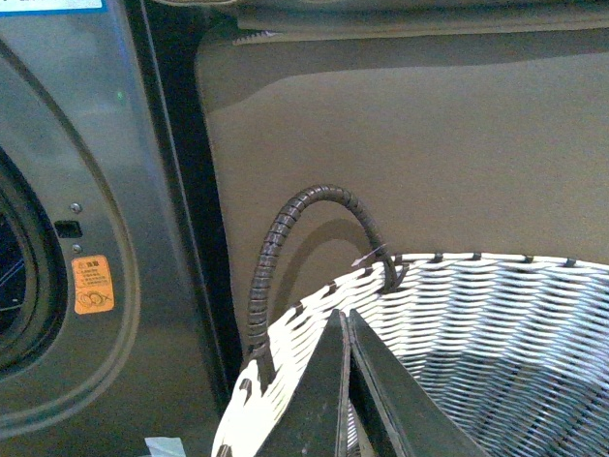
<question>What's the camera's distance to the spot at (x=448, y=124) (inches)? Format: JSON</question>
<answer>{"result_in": 10.9}</answer>
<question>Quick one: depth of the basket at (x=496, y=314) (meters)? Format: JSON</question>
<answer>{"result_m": 0.346}</answer>
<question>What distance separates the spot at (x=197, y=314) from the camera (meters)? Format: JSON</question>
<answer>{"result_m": 0.343}</answer>
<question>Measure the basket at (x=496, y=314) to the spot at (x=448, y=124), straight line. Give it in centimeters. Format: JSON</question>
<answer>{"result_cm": 18.1}</answer>
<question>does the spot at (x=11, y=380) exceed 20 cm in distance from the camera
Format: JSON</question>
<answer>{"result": true}</answer>
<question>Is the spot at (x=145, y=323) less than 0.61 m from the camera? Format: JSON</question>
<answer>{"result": true}</answer>
